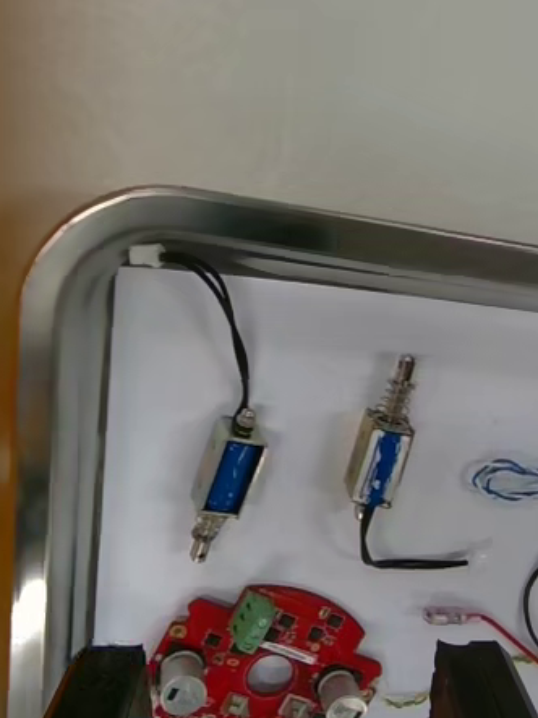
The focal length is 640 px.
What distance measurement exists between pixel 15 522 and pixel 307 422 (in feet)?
0.31

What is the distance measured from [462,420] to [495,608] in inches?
3.51

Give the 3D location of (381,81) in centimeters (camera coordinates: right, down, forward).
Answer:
(3.3, -8.1, 18.6)

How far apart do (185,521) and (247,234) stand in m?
0.11

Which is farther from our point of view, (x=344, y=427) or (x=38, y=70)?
(x=344, y=427)

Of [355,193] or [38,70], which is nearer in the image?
[38,70]

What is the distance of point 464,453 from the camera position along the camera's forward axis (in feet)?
0.75

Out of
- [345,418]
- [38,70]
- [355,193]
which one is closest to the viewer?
[38,70]

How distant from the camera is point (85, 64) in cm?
17.6

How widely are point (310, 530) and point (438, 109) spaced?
0.488ft

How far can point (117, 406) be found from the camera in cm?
20.7

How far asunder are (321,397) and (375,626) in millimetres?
103

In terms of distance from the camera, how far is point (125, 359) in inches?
7.94

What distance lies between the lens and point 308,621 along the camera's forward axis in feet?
0.80

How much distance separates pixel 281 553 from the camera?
0.23 meters

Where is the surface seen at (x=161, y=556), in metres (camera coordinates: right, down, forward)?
(-0.038, 0.070, 0.228)

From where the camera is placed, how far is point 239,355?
20.0cm

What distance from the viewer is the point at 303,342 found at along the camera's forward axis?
208 millimetres

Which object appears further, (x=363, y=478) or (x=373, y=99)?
(x=363, y=478)

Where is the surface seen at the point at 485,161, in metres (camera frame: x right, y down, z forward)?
(0.068, -0.062, 0.197)

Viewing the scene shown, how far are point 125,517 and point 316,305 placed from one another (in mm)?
98

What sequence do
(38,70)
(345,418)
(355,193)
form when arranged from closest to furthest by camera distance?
(38,70)
(355,193)
(345,418)

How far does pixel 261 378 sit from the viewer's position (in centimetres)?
21.0
